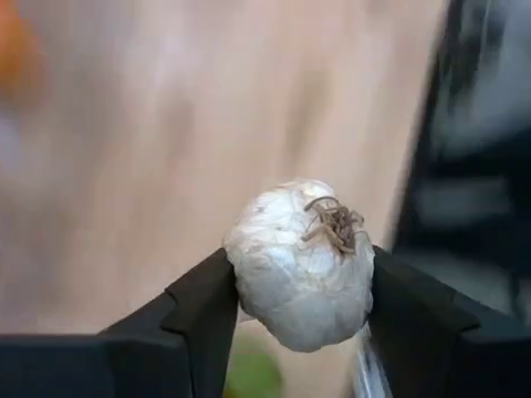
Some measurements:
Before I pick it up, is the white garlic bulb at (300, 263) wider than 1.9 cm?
yes

